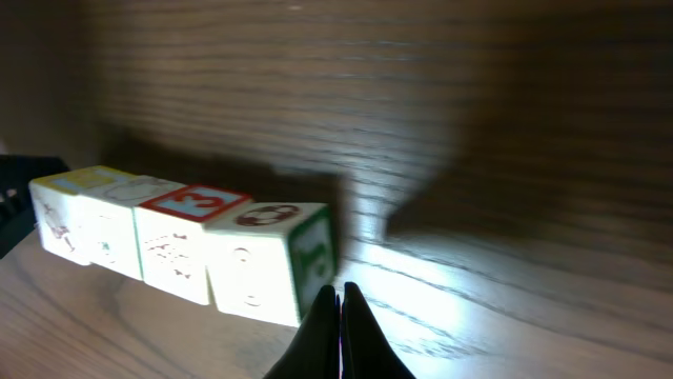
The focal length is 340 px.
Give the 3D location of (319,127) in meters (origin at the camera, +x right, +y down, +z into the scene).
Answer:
(-0.005, -0.020, 0.112)

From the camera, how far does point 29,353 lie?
0.839 feet

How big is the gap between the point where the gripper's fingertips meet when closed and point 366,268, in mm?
28

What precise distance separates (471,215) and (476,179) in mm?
11

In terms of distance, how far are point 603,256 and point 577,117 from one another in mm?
38

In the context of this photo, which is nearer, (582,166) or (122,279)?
(582,166)

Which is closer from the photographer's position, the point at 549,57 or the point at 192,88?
the point at 549,57

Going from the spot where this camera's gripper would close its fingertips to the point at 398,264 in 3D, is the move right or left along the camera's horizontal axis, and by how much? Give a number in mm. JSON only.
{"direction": "right", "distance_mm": 22}

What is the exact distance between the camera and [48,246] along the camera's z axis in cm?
14.3

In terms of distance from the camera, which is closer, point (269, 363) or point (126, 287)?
point (269, 363)

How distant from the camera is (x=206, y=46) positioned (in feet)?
0.395

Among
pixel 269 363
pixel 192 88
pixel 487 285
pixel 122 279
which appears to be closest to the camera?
pixel 487 285

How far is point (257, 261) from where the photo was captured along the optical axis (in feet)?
0.319

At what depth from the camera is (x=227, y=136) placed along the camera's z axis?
0.417 ft

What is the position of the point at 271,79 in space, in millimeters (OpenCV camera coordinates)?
(-21, -36, 114)

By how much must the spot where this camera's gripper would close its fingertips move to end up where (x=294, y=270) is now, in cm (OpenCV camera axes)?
(-1.1, -1.2, 0.2)

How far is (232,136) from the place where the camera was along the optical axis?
12.6 centimetres

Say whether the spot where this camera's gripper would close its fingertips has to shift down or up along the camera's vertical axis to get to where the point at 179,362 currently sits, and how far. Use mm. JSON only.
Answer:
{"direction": "down", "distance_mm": 58}

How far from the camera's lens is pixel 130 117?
145 mm

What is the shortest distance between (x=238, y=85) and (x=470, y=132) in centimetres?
7.8

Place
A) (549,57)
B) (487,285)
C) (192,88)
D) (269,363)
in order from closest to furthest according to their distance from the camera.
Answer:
(549,57) < (487,285) < (192,88) < (269,363)

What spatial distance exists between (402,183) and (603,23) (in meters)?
0.061

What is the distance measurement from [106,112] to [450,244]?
152 mm

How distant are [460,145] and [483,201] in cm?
1.7

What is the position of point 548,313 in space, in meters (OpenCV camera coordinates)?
(0.063, 0.037, 0.099)

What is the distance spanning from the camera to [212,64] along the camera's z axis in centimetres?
12.1

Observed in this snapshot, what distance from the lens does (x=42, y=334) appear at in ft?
0.782
